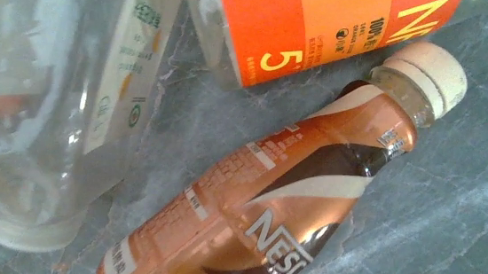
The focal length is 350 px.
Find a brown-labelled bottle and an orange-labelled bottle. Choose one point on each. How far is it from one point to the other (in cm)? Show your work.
Brown-labelled bottle: pixel (241, 247), depth ≈ 12.4 cm
Orange-labelled bottle: pixel (330, 8), depth ≈ 10.9 cm
Difference across the image ≈ 8.3 cm
Depth difference = 12.4 - 10.9 = 1.5 cm
Straight-line distance = sqrt(difference across the image^2 + depth difference^2) = sqrt(8.3^2 + 1.5^2) = 8.4 cm
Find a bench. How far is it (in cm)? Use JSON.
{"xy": [428, 213], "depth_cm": 16.7}
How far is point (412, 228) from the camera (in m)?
0.17
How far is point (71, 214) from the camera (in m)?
0.12
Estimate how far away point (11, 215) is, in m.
0.12
